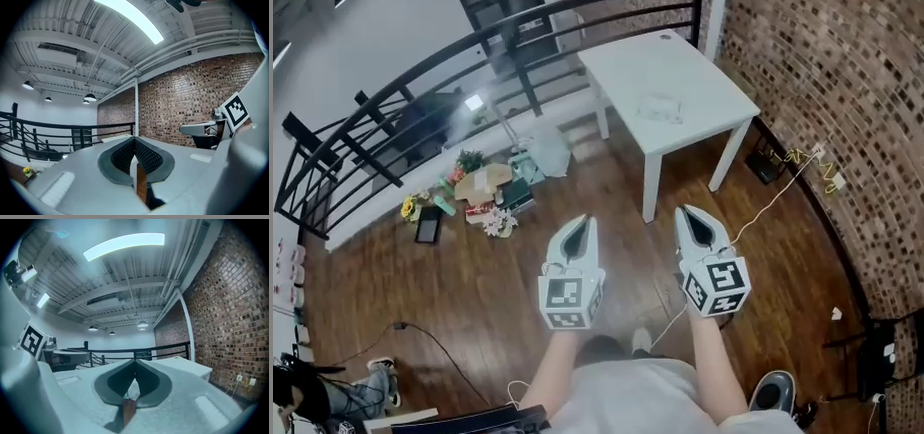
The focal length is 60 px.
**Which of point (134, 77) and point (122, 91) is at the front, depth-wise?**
point (134, 77)

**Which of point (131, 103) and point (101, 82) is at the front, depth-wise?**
point (131, 103)

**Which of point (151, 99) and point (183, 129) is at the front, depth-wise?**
point (183, 129)

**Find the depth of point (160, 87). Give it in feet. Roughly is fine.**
5

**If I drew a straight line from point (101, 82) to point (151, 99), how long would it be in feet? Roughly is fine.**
9

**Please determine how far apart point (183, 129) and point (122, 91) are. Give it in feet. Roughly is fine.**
10

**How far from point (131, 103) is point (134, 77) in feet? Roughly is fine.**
3

